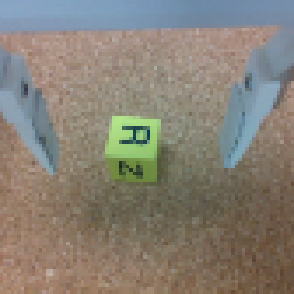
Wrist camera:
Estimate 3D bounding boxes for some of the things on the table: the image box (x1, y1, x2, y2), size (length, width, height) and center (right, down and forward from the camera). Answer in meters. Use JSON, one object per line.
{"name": "yellow letter cube", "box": [105, 116, 161, 182], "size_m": [0.037, 0.034, 0.035], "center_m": [-0.009, 0.003, 0.265]}

